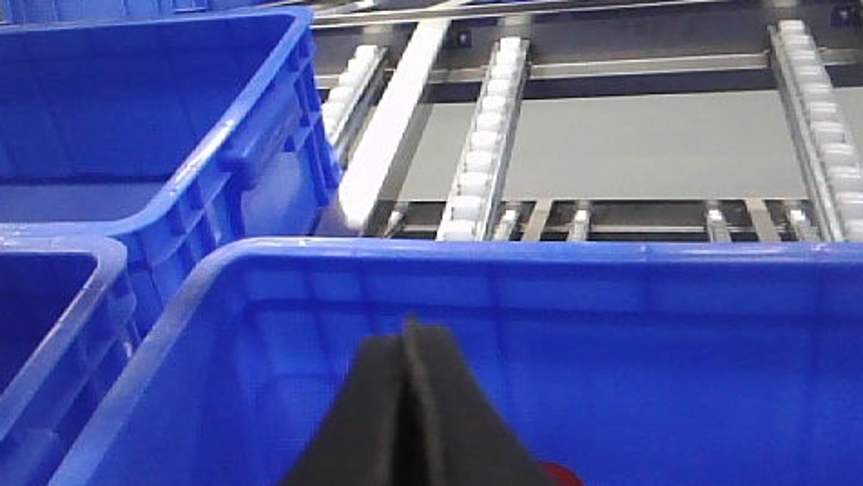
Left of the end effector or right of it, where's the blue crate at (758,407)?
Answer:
Right!
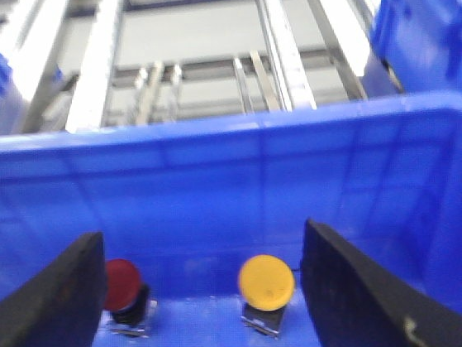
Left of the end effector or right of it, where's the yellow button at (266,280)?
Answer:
Right!
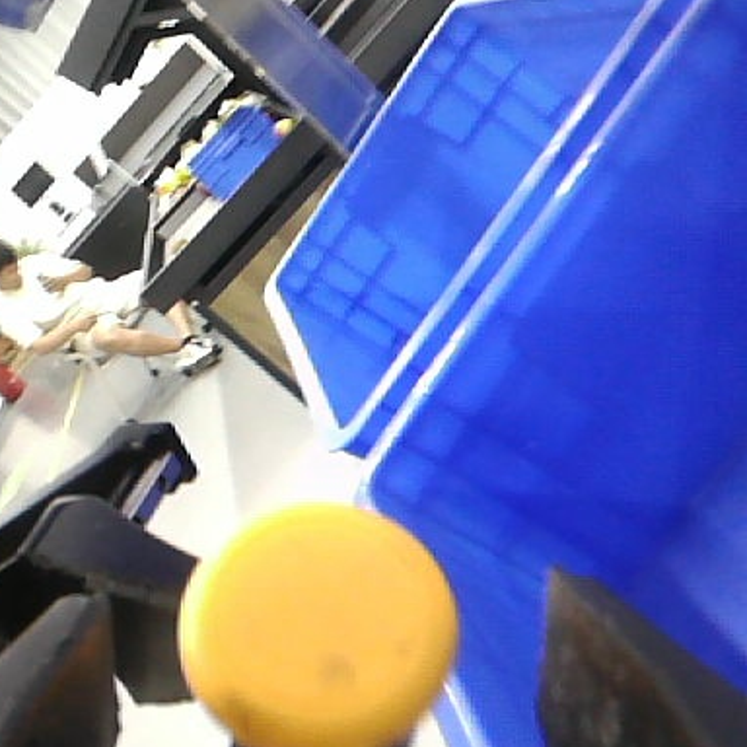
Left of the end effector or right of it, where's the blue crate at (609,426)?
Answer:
Right!
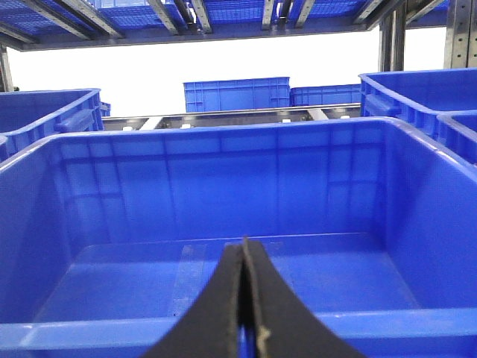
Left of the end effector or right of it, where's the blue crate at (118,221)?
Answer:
Left!
